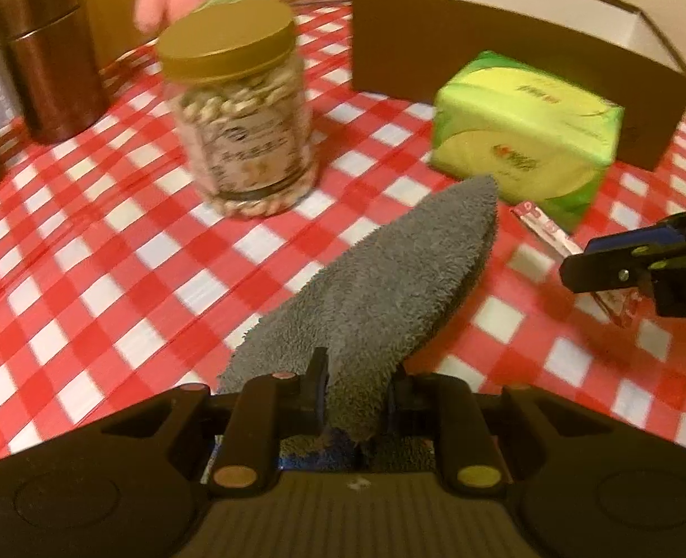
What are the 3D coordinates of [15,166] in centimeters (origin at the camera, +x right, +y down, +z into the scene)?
(-37.4, -12.0, 35.2)

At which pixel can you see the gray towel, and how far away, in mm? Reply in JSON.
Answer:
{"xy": [385, 283], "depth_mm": 140}

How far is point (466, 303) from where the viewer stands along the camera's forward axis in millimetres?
260

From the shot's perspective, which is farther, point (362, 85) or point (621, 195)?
point (362, 85)

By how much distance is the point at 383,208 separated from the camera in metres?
0.308

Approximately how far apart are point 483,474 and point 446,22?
36.4cm

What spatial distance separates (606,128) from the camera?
23.8 centimetres

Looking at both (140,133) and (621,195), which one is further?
(140,133)

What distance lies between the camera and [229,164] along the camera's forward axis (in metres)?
0.261

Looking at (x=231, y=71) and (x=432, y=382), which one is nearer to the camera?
(x=432, y=382)

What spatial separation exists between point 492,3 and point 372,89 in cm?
26.5

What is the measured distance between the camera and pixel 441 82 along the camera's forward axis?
0.362m

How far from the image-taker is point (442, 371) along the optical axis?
23.4 centimetres

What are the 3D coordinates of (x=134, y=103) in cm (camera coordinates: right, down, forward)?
(-24.3, -19.8, 40.7)

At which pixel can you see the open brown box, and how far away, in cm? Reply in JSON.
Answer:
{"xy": [424, 37], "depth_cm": 32.9}

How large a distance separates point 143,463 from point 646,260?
0.542 feet

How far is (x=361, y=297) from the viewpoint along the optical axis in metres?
0.140

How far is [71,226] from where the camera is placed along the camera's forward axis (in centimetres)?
29.8

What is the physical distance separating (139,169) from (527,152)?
0.324 m
